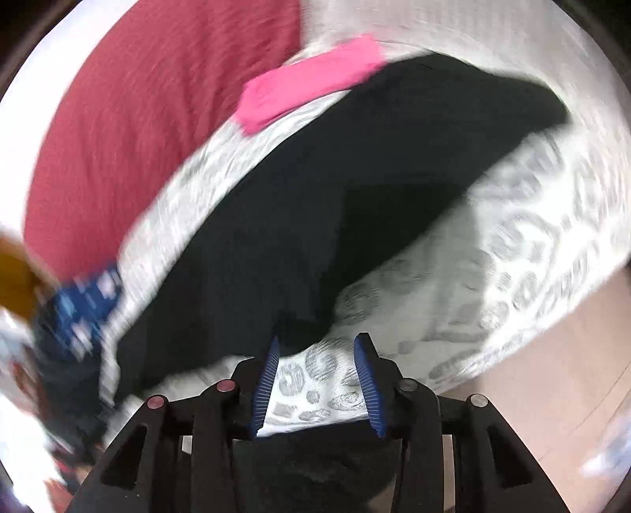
Pixel <240, 128> is at a depth of 406 mm.
Pixel <473, 241> is at a depth of 115 mm.
Pixel <470, 232> is at a depth of 116 mm.
Pixel <323, 85> is at a depth of 291 mm.
Pixel <127, 163> is at a depth of 407 mm.
Pixel <451, 411> is at a depth of 65 mm.
